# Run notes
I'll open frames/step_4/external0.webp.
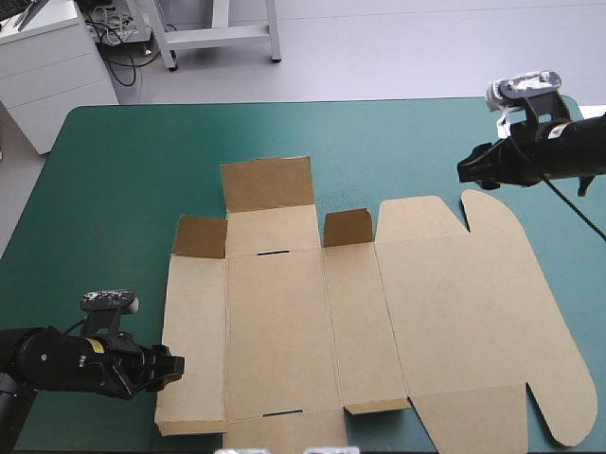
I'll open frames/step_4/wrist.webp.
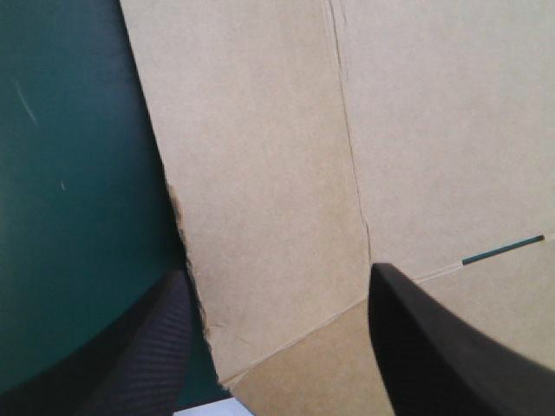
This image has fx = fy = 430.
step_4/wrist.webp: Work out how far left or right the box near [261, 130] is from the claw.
0.3 inches left
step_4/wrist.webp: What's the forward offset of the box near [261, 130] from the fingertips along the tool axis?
About 4.0 inches
